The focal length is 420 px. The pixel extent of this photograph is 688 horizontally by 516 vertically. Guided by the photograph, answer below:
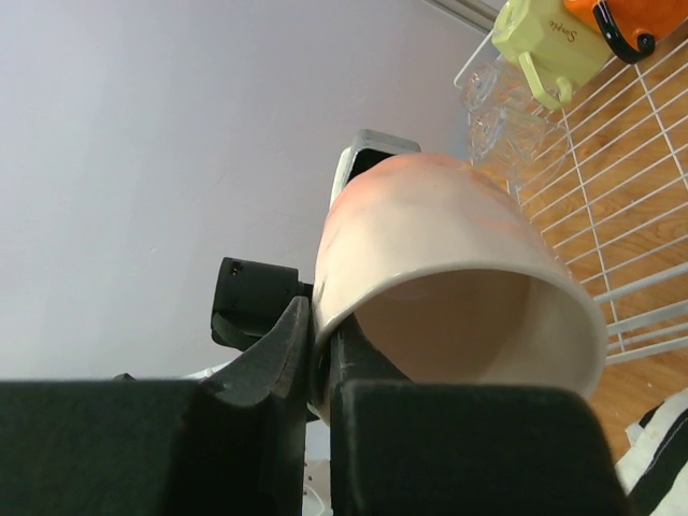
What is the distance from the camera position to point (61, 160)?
26.33 inches

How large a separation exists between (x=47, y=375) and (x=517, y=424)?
0.911m

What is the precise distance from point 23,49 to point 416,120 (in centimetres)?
64.3

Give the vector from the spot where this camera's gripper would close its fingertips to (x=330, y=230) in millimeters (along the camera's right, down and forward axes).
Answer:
(3, -28, -4)

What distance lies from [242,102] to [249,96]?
17mm

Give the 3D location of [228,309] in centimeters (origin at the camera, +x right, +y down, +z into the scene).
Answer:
(-7.8, 3.8, 29.1)

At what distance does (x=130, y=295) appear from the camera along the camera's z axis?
737 mm

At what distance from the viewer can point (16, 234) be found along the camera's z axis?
2.223 ft

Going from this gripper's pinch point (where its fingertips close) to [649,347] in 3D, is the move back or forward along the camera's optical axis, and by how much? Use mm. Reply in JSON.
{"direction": "forward", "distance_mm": 215}

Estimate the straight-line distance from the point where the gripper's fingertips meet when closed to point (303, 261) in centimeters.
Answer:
64.7

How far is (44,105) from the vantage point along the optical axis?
0.647m

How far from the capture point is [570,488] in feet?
0.096

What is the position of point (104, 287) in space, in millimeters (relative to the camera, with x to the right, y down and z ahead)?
(-412, 56, 725)

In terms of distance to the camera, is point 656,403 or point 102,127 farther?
point 102,127

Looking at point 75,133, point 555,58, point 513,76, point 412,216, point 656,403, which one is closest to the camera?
point 412,216

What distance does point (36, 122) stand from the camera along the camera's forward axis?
0.649 meters

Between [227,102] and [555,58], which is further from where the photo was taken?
[227,102]

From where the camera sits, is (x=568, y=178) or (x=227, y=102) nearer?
(x=568, y=178)

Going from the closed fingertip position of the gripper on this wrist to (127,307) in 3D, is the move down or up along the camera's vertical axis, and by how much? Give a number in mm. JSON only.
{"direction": "down", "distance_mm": 74}

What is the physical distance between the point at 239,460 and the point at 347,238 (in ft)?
0.276

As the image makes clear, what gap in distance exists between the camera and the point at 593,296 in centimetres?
43.4

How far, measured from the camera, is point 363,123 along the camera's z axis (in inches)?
29.94

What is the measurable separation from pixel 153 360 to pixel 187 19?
0.592 meters

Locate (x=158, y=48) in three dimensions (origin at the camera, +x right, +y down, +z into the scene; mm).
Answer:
(-293, -331, 665)

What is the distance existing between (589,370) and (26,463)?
0.137 m

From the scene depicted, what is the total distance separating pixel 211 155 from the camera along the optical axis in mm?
718

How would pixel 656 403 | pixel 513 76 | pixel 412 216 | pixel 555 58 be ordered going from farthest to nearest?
pixel 513 76, pixel 555 58, pixel 656 403, pixel 412 216
